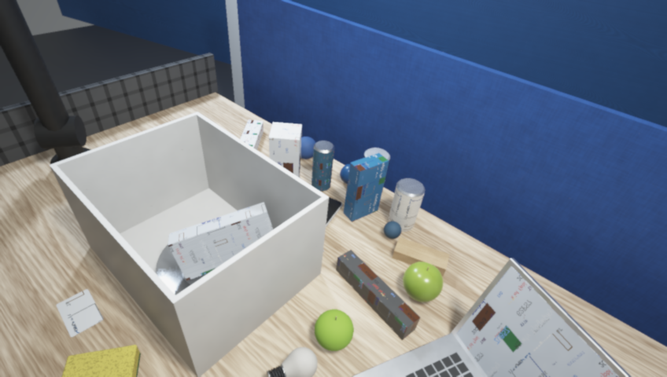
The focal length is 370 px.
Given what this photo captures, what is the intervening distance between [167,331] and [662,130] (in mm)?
966

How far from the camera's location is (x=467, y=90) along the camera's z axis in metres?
0.916

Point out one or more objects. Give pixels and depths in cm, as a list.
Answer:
- ball (307,148): 107.3 cm
- can (407,203): 85.8 cm
- box (218,239): 72.6 cm

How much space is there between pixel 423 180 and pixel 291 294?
576mm

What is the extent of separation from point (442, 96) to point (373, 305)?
557 millimetres

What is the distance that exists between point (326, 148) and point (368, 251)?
0.275 meters

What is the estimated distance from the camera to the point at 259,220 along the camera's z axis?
736mm

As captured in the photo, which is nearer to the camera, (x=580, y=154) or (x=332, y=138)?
(x=580, y=154)

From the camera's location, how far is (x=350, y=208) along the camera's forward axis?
0.916m

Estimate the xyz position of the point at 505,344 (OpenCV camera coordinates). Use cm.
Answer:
(28.1, 25.6, 61.3)

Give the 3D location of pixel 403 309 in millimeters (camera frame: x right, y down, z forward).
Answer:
(132, 227, 703)

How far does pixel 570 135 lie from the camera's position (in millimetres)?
813

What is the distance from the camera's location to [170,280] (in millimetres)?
742

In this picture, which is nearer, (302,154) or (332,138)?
(302,154)

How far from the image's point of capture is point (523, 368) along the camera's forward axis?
58.7 cm

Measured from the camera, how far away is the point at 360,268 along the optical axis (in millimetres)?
768

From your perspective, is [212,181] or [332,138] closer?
[212,181]

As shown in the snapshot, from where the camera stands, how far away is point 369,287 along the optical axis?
2.405 ft
